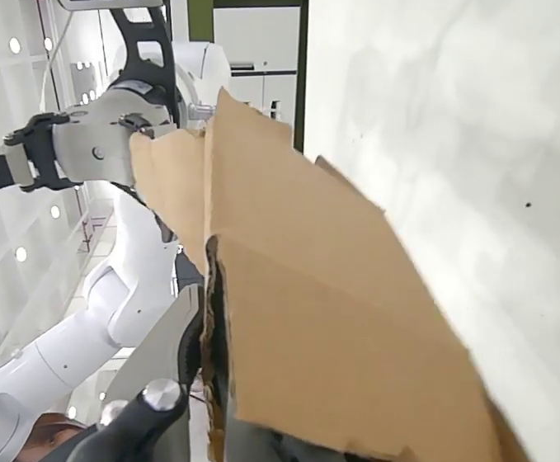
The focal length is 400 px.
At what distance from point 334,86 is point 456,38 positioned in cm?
23.2

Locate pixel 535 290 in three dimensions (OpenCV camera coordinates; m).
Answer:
(0.135, 0.031, 0.218)

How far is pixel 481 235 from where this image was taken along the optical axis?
0.261 meters

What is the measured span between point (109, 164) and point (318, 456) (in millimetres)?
222

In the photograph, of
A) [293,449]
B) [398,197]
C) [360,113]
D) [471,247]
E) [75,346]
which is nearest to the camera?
[293,449]

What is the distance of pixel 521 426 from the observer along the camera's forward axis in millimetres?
226

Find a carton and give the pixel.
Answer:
(320, 327)

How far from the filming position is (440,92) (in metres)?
0.298

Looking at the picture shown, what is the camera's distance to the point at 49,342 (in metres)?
0.503

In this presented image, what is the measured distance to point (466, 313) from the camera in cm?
27.6

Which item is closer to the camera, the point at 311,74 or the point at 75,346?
the point at 75,346

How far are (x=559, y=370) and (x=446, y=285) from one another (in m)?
0.104

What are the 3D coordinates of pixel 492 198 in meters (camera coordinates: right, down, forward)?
(0.125, -0.020, 0.250)

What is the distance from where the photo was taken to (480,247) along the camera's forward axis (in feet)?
0.857

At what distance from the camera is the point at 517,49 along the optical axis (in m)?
0.225

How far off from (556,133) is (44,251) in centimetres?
694.7

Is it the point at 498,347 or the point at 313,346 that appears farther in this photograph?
the point at 498,347

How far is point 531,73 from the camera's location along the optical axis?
217mm
